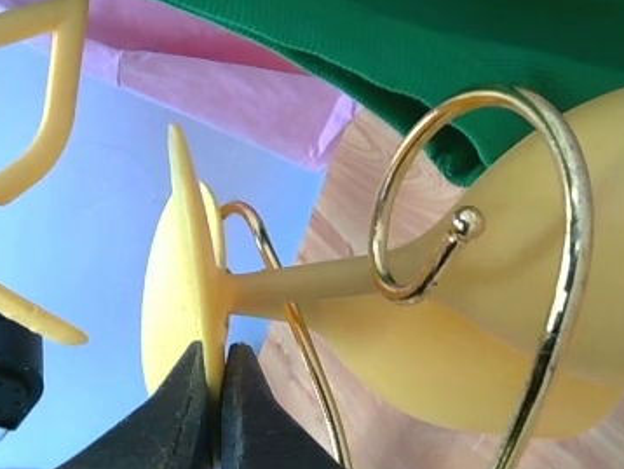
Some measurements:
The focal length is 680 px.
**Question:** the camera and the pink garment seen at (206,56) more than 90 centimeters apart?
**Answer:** No

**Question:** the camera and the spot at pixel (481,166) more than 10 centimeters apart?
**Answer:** Yes

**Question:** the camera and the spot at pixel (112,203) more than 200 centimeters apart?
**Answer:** No

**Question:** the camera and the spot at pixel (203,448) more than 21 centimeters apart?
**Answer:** No

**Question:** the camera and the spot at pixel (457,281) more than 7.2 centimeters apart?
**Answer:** Yes

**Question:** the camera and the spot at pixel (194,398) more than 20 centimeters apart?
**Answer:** No

